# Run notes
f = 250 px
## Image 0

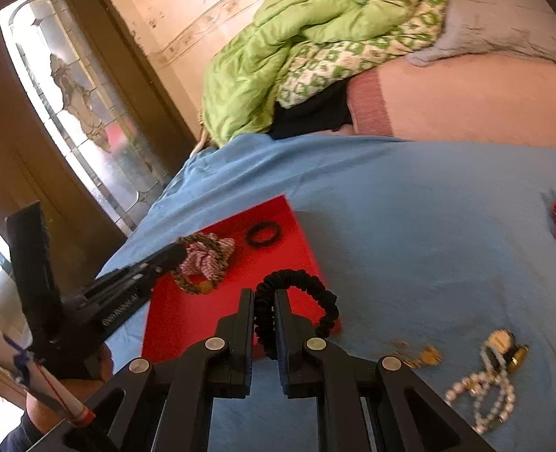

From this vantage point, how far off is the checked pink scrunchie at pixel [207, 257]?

13.9 inches.

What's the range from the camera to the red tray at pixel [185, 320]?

12.0 inches.

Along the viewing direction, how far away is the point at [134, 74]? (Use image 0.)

33.5 inches.

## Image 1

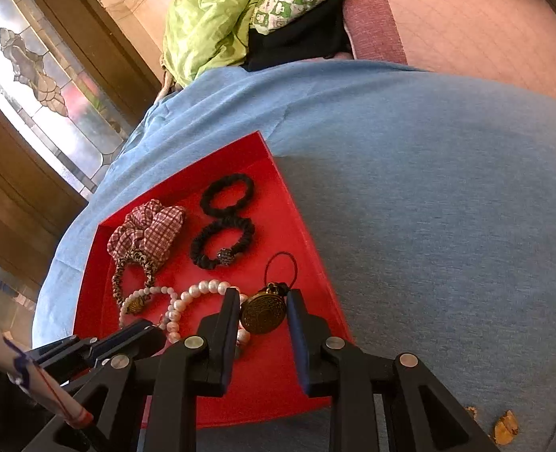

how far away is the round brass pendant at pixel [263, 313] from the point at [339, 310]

1.5 inches.

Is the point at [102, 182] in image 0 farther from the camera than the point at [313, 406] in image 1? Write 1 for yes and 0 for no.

1

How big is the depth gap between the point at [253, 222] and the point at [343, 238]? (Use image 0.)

3.3 inches.

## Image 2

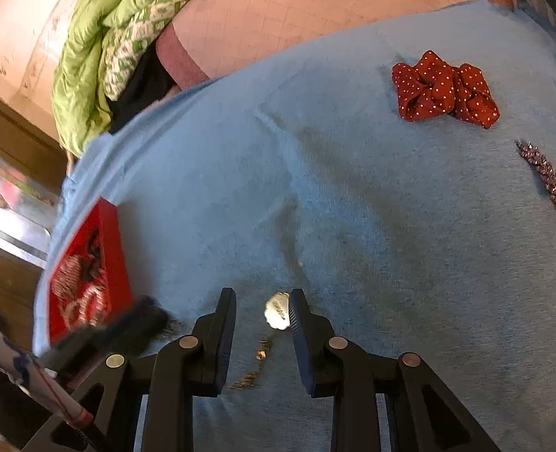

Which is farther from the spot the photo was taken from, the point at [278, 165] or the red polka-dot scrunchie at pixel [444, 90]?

The point at [278, 165].

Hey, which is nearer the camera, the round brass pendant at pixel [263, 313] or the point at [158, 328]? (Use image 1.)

The round brass pendant at pixel [263, 313].

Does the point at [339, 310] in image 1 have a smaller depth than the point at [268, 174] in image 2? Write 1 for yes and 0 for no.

1

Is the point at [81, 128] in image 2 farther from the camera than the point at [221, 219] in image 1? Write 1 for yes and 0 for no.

1

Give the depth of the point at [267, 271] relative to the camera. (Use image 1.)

6.9 inches.

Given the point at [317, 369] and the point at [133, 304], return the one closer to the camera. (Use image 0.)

The point at [317, 369].

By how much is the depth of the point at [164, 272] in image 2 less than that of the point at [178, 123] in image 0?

33.8 inches.

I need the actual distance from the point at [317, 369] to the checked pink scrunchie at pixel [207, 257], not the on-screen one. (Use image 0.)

12.2 inches.

